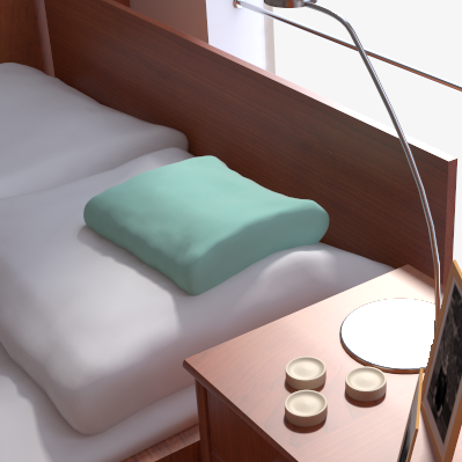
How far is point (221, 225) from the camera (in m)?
1.58
